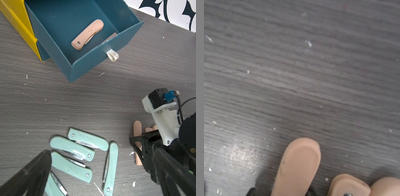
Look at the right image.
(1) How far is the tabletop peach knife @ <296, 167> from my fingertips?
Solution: ~0.031 meters
